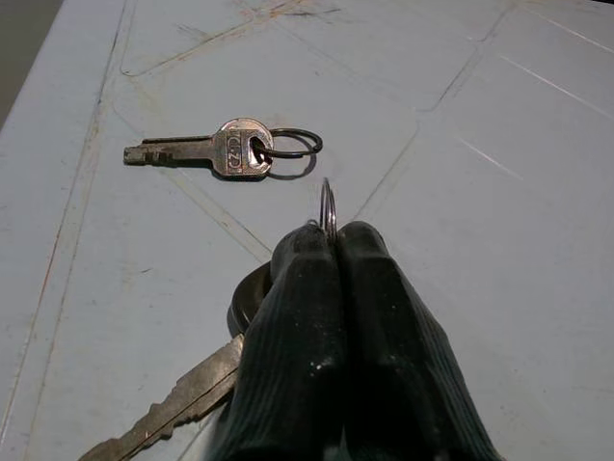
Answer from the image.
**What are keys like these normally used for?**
They are normally used for opening and closing locks.

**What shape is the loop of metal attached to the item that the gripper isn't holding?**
It is a round ring.

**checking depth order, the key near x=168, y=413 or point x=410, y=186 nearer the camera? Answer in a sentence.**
The key near x=168, y=413 is closer to the camera.

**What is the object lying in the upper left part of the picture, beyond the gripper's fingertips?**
A small metal key on a ring

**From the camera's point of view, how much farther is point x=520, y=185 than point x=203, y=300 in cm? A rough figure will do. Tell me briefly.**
Around 6 cm, I think.

